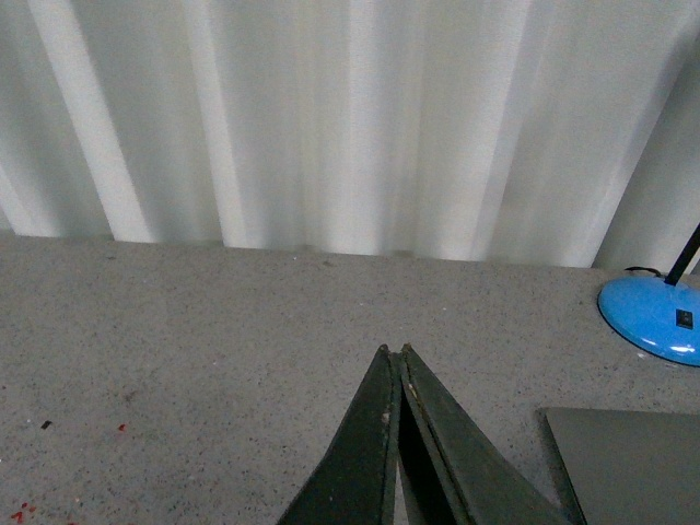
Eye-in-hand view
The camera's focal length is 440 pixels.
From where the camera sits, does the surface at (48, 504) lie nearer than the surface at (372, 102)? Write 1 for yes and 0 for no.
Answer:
1
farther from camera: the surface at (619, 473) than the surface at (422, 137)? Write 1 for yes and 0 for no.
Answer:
0
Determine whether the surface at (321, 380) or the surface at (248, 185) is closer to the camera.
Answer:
The surface at (321, 380).
